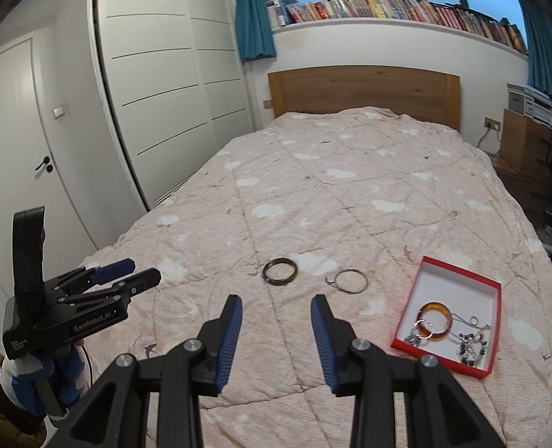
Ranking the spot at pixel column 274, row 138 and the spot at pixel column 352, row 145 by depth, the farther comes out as the spot at pixel column 274, row 138.
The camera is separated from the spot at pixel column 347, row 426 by 22.3cm.
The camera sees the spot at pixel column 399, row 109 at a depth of 145.1cm.
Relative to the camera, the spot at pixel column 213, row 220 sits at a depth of 71.7cm.
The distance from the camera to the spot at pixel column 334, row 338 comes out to 7.6cm.
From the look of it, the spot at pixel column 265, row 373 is 32.7cm from the camera.
